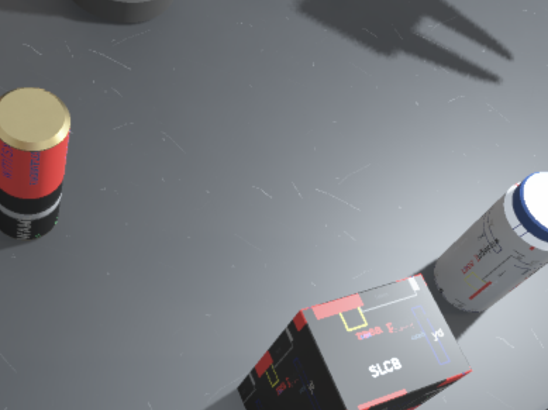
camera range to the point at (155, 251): 66 cm
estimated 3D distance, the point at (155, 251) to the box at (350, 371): 23 cm
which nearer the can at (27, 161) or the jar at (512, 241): the can
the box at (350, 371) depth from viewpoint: 49 cm
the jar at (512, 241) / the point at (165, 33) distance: 38 cm
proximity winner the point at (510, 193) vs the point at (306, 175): the point at (510, 193)
